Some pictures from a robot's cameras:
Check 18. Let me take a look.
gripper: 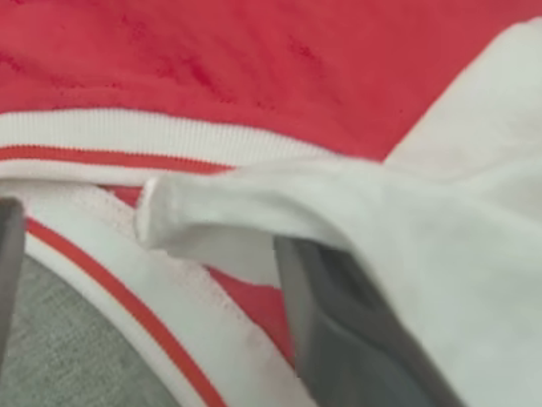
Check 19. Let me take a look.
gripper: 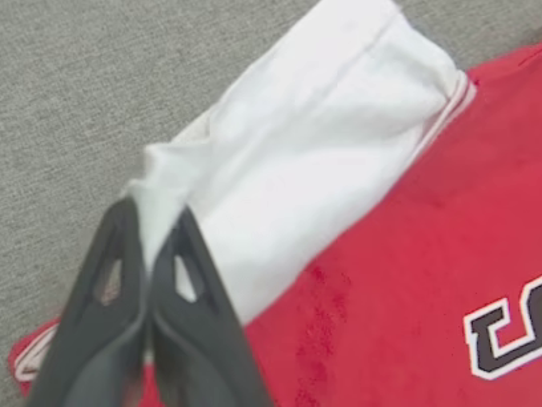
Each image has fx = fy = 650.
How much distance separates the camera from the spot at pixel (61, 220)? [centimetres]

21.5 centimeters

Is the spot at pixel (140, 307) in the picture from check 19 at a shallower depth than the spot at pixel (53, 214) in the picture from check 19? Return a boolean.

true

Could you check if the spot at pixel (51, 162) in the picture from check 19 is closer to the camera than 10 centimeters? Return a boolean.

false

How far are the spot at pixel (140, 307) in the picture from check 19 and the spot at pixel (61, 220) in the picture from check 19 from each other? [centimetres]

14.4 centimeters

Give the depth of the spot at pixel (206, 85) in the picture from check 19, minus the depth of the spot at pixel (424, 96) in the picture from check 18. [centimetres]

9.7 centimeters

